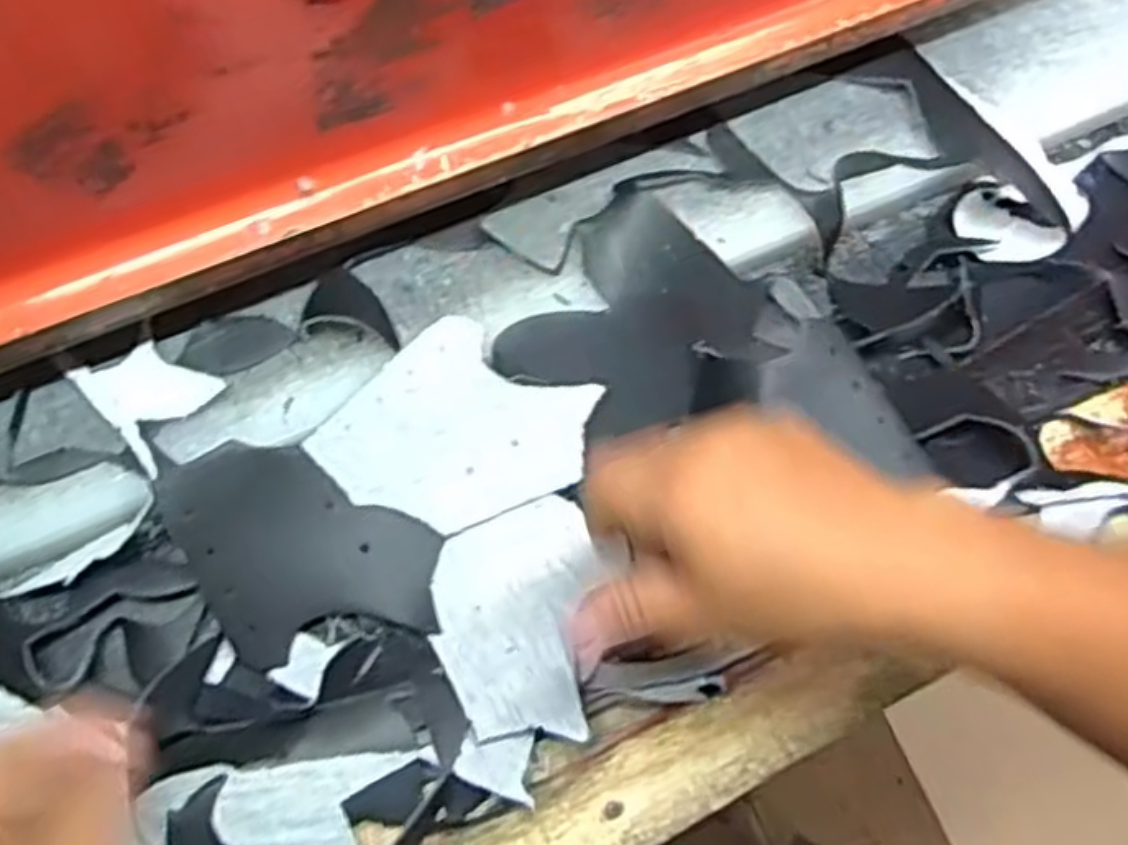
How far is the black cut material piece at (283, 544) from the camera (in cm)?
47.2
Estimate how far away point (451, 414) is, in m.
0.498
